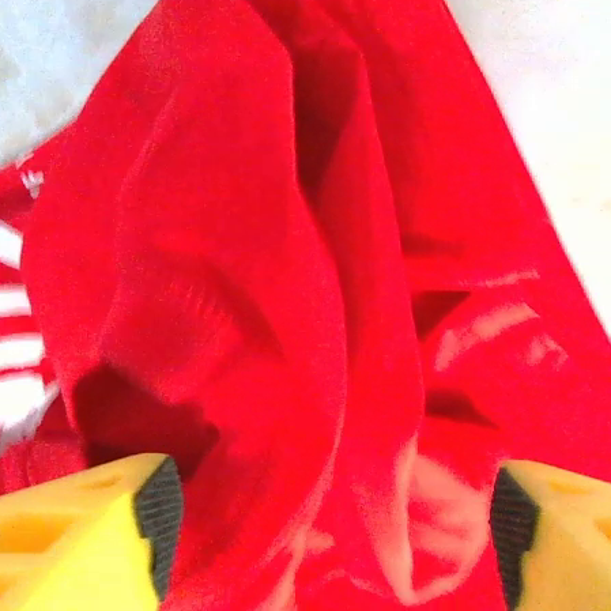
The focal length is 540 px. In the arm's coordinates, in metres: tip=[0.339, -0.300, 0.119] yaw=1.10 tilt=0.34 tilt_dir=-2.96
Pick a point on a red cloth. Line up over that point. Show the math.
Red cloth: pixel (304, 287)
Spot straight below the gripper: (369, 398)
Gap right in the image ≈ -0.014 m
Gap up in the image ≈ 0.029 m
Image right, in the arm's axes = (cos(yaw), sin(yaw)) = (cos(1.10), sin(1.10)) = (0.454, 0.891)
Image up, in the arm's axes = (-sin(yaw), cos(yaw)) = (-0.891, 0.454)
Move = gap right × image right + gap up × image up = -0.014 × (0.454, 0.891) + 0.029 × (-0.891, 0.454) = (-0.032, 0.001) m
New position = tip + move = (0.339, -0.300) + (-0.032, 0.001) = (0.307, -0.299) m
Length of the move = √((-0.032)² + 0.001²) = 0.032 m
Lined up to begin with (within 0.02 m)? 0.032 ≥ 0.02, so no
